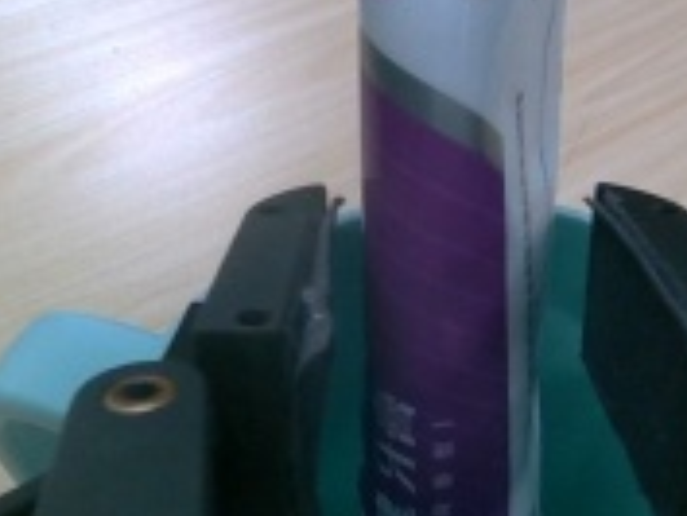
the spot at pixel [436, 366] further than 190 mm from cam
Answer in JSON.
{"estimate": false}
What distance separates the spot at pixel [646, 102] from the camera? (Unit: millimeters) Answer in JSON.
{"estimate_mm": 303}
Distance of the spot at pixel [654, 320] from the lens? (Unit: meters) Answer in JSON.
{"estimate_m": 0.082}
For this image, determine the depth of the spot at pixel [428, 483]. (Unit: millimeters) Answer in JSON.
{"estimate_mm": 85}
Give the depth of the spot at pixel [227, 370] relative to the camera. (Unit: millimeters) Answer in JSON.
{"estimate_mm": 74}
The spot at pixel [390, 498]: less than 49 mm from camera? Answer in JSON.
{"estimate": false}
